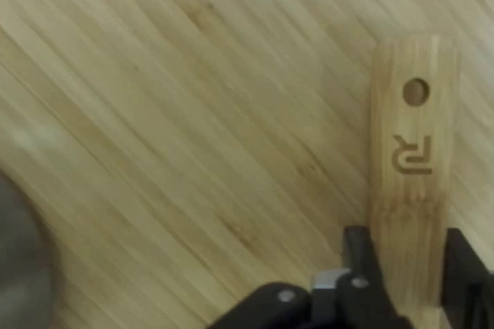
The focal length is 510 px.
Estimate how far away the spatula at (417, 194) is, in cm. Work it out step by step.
Physical size ≈ 2.3 cm
Edge pixels: (370, 193), (448, 195)
Size in pixels = √((448 − 370)² + (195 − 193)²) = 78 px
Depth = focal length × physical size ÷ size in pixels = 510 × 2.3 ÷ 78 = 15.0 cm
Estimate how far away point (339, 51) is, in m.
0.161
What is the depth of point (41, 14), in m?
0.158
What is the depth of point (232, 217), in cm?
17.2
